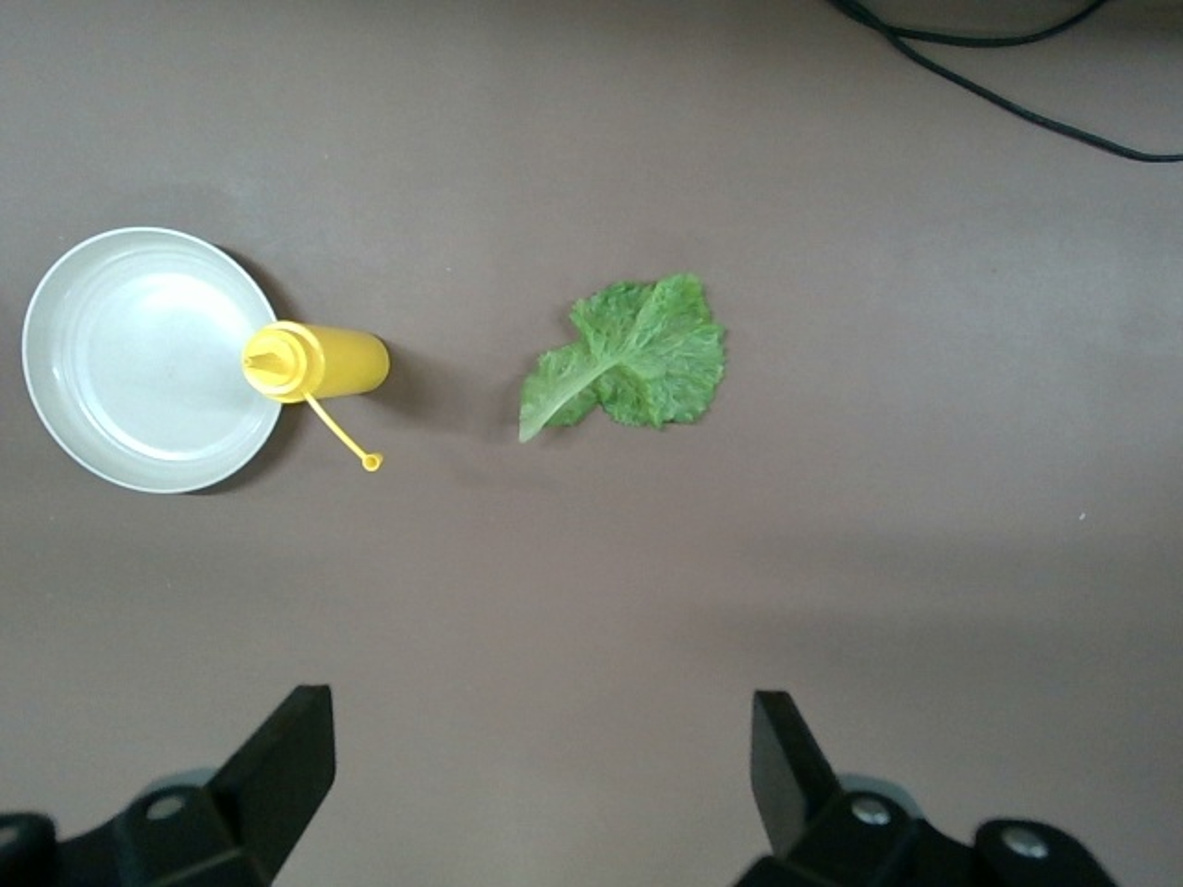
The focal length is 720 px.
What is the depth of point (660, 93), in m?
0.53
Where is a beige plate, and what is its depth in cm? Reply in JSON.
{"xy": [132, 361], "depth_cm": 54.9}
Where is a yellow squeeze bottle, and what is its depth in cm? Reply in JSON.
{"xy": [318, 361], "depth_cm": 41.7}
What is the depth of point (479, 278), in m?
0.55
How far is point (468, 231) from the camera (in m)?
0.54
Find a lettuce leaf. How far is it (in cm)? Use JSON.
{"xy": [629, 357], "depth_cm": 53.0}
